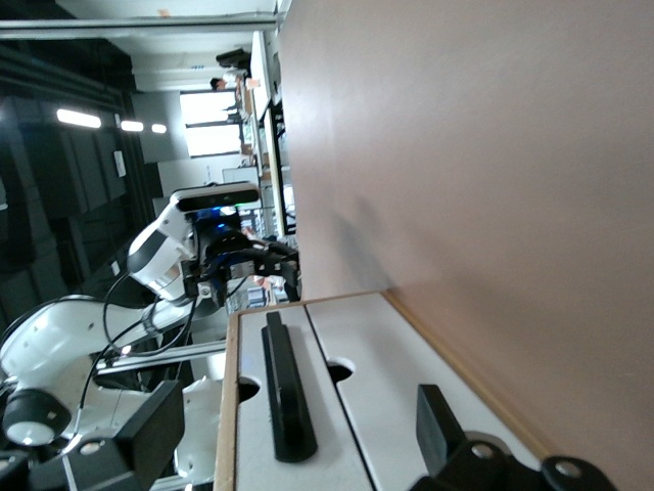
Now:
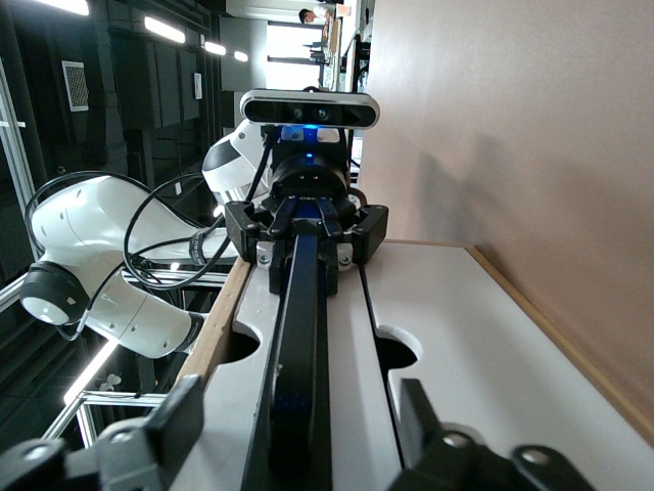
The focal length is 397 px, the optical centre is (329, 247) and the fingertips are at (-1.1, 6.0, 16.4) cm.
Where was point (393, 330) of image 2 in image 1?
[337, 360]
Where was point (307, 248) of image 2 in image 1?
[274, 318]
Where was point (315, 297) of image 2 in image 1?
[287, 348]
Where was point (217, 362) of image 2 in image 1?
[238, 403]
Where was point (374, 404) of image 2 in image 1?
[332, 405]
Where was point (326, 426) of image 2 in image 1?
[309, 418]
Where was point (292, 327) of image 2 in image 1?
[280, 366]
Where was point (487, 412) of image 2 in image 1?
[393, 397]
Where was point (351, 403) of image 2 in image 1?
[319, 407]
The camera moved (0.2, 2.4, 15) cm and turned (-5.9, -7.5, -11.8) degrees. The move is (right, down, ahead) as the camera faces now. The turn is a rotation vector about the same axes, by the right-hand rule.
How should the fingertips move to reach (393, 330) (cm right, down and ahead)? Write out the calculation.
Match in image 1: (337, 360)
Lens distortion: small
With the camera's turn undone = (337, 360) rotated by (5.9, 7.5, 11.8) degrees = (369, 322)
Disparity in x = 369 − 393 = -24 px
Pixels from centre = 369 − 329 = 40 px
Depth = (focal length × move right − pixels from centre × move ahead) ÷ disparity = (397 × 0.2 − 40 × 15) ÷ (-24) = (79.4 − 600) ÷ (-24) = -520.6 ÷ (-24) = 21.7 cm
Right of the camera = (x − centre x) × depth ÷ focal length = (393 − 329) × 21.7 ÷ 397 = 3.5 cm
Down from the camera = (y − centre y) × depth ÷ focal length = (330 − 247) × 21.7 ÷ 397 = 4.5 cm
From the fingertips = (right, down, depth) − fingertips = (3.5, 4.5, 21.7) − (-1.1, 6.0, 16.4) = (4.6, -1.5, 5.3) cm
Between the fingers? no
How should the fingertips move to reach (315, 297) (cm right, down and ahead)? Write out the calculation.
Match in image 1: (287, 348)
Lens distortion: small
With the camera's turn undone = (287, 348) rotated by (5.9, 7.5, 11.8) degrees = (324, 300)
Disparity in x = 324 − 315 = 9 px, too small to triangulate
Depth by eye ≈ 18.3 cm
Right of the camera = (x − centre x) × depth ÷ focal length = (315 − 329) × 18.3 ÷ 397 = -0.6 cm
Down from the camera = (y − centre y) × depth ÷ focal length = (297 − 247) × 18.3 ÷ 397 = 2.3 cm
From the fingertips = (right, down, depth) − fingertips = (-0.6, 2.3, 18.3) − (-1.1, 6.0, 16.4) = (0.5, -3.7, 1.9) cm
Between the fingers? no
